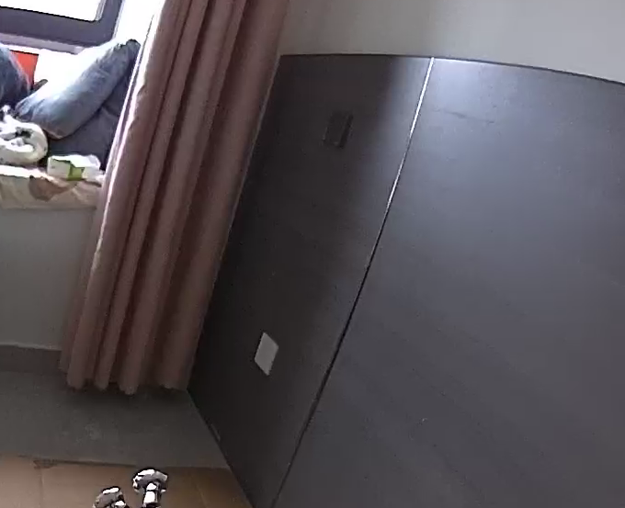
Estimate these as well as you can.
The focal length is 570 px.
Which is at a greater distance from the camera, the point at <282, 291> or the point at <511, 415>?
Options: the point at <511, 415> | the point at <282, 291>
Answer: the point at <282, 291>
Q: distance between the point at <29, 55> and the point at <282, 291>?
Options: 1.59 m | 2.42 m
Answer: 1.59 m
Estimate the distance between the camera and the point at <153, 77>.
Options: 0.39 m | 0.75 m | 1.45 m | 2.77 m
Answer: 1.45 m
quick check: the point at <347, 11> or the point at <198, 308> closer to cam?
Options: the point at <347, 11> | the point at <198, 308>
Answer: the point at <347, 11>
